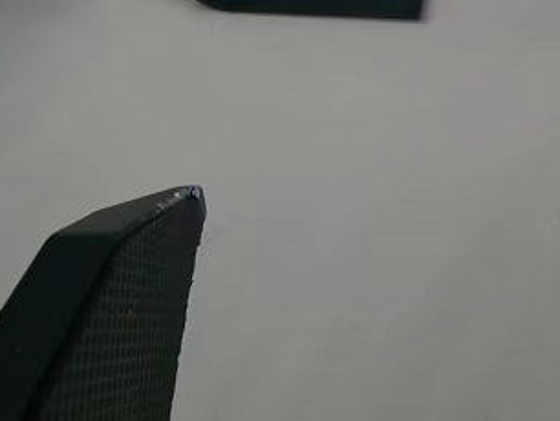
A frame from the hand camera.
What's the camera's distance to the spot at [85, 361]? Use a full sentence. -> The picture puts the spot at [85, 361] at a depth of 7 cm.
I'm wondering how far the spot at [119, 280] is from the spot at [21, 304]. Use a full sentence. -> Measured point to point, the spot at [21, 304] and the spot at [119, 280] are 1 cm apart.
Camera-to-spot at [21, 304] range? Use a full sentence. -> The distance from the camera to the spot at [21, 304] comes out to 7 cm.
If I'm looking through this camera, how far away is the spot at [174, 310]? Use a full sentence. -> Seen from the camera, the spot at [174, 310] lies at a depth of 10 cm.
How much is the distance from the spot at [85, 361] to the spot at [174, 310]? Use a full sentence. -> A string stretched from the spot at [85, 361] to the spot at [174, 310] would measure 3 cm.
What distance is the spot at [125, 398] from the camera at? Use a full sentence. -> The range from the camera to the spot at [125, 398] is 8 cm.
